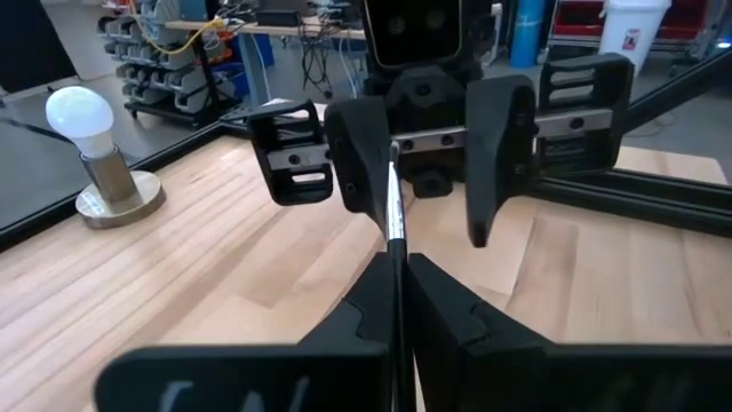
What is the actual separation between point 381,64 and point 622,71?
0.365 feet

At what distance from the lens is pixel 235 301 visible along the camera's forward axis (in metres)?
0.33

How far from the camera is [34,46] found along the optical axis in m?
3.65

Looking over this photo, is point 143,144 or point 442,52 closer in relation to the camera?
point 442,52

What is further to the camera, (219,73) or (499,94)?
(219,73)

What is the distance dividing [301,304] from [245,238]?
12.3cm

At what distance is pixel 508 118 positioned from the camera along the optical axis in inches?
6.22

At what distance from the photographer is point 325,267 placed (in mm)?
361

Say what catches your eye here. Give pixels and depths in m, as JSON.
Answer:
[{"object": "silver ferrule", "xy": [396, 218], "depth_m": 0.111}]

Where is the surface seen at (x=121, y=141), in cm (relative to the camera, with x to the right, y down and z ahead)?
(-187.4, -51.6, 278.7)

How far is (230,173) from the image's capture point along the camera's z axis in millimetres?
531

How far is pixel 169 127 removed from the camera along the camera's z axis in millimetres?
2950

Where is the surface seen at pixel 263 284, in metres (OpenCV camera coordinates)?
(-0.099, 0.070, 0.348)

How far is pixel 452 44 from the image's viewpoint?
0.18 metres

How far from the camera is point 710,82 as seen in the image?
0.975 ft

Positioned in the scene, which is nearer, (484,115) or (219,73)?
(484,115)

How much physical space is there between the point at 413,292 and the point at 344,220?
0.33m

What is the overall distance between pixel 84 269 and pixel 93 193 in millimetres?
122
